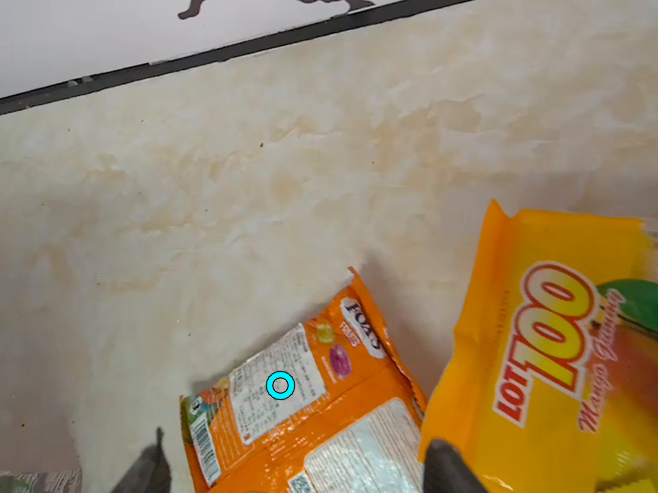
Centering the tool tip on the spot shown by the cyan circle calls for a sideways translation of 0.5 cm left.
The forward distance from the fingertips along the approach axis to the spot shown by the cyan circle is 13.4 cm.
